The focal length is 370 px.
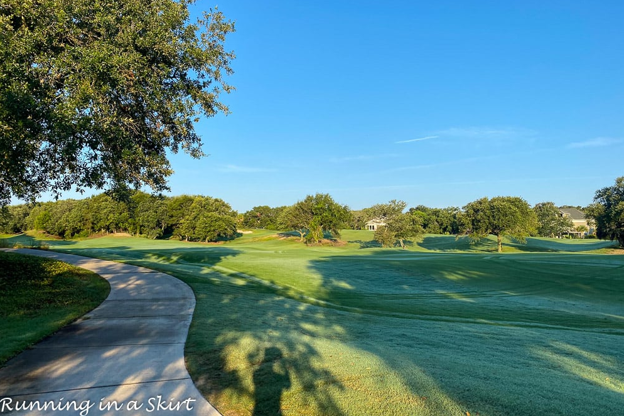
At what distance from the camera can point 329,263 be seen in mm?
27642

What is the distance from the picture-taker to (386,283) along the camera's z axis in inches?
799

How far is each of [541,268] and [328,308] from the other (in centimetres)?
1963

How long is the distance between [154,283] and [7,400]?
10047 millimetres

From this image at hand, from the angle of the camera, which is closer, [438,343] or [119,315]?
[438,343]

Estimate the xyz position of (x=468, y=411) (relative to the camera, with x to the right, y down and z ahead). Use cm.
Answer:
(174, 228, 418)

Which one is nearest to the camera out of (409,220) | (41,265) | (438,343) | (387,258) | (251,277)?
(438,343)

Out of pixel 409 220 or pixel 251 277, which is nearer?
pixel 251 277

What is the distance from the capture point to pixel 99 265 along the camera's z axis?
777 inches

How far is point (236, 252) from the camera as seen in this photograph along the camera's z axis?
36893 millimetres

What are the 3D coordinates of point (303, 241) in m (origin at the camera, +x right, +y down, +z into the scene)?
(-1.52, 5.95, 66.93)

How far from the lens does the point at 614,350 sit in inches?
318

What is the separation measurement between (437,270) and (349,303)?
11.3m

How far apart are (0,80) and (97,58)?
2.23 meters

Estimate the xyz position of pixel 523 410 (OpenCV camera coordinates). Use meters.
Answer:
(2.37, 2.27, 4.21)

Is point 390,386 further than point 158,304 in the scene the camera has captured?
No

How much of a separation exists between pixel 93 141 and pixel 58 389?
9.32 metres

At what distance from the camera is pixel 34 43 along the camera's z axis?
410 inches

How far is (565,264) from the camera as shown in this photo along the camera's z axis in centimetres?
2761

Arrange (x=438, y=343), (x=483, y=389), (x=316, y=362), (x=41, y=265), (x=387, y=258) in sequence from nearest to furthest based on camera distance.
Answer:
(x=483, y=389) < (x=316, y=362) < (x=438, y=343) < (x=41, y=265) < (x=387, y=258)

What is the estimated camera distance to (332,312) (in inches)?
460

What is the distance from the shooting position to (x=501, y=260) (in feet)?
101

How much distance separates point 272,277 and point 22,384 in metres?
15.4
